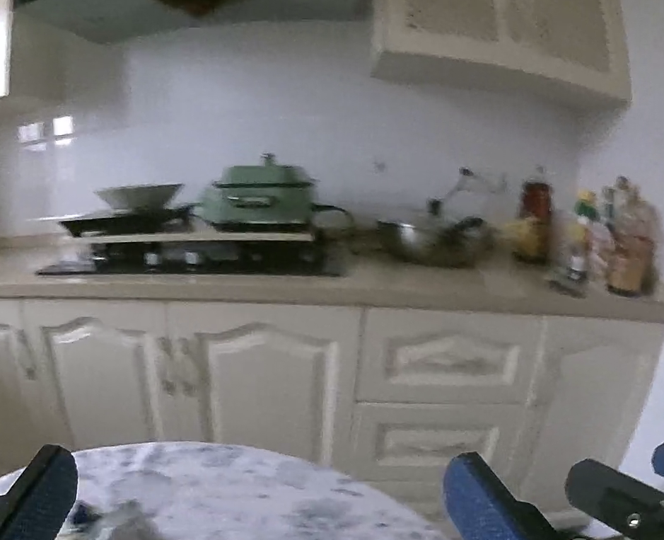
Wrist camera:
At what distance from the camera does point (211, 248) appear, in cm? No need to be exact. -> 102
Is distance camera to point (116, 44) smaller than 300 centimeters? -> Yes
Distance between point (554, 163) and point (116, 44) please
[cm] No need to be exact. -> 160
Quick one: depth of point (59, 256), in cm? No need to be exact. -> 114
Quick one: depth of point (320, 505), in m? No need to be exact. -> 0.34
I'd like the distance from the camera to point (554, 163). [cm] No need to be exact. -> 143
